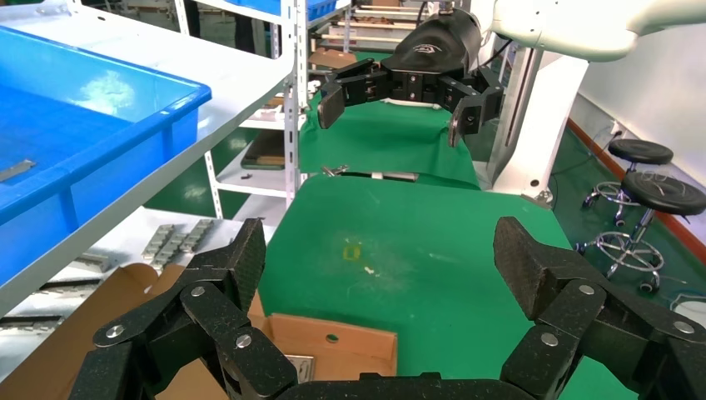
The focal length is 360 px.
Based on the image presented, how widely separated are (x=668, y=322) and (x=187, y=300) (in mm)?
126

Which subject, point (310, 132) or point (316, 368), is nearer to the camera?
point (316, 368)

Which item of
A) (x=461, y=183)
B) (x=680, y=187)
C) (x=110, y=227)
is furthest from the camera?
(x=680, y=187)

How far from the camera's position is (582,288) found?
101 millimetres

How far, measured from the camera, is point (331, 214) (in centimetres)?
78.7

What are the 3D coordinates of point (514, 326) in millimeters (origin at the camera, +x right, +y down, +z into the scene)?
(251, 190, 562)

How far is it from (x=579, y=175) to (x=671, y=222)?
0.653 m

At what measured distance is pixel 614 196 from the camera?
2349 mm

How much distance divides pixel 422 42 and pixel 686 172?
2674 millimetres

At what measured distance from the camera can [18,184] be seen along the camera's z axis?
230 mm

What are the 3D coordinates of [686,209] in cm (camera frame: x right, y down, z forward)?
(144.7, 2.2, 156.3)

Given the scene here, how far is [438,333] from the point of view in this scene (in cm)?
54.6

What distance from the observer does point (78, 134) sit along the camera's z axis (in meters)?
0.390

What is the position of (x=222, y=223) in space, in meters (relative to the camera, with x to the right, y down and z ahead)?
(-0.339, 0.050, 0.933)

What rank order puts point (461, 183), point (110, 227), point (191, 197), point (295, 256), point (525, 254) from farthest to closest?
point (191, 197) → point (461, 183) → point (295, 256) → point (110, 227) → point (525, 254)

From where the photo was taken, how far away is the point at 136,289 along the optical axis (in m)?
0.496

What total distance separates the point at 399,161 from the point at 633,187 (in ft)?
3.852

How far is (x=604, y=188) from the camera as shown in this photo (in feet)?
8.143

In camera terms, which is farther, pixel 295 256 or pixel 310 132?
pixel 310 132

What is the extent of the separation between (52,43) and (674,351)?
1.774ft

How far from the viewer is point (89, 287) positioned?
718mm

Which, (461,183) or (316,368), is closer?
(316,368)

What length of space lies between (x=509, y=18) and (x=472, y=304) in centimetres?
43.9
